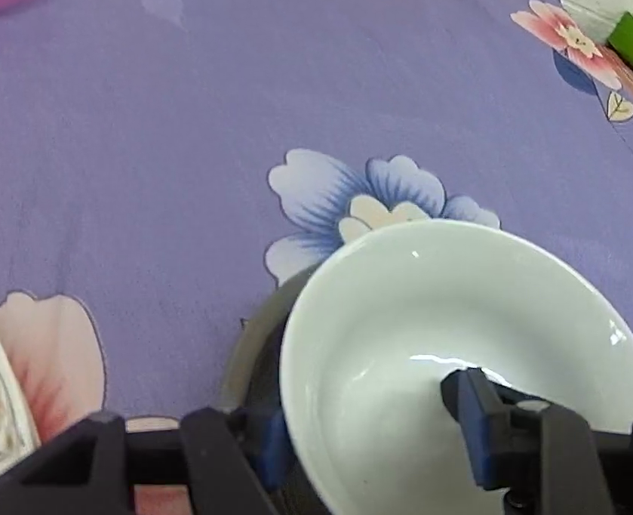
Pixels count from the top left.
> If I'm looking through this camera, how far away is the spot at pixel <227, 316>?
Close to 21.9 cm.
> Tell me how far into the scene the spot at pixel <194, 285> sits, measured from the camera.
That's 22.3 cm.
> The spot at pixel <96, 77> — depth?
Roughly 28.0 cm.
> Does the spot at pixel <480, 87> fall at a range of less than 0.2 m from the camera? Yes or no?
no
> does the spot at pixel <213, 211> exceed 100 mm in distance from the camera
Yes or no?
yes
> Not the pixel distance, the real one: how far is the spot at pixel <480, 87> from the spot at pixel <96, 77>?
approx 26.8 cm
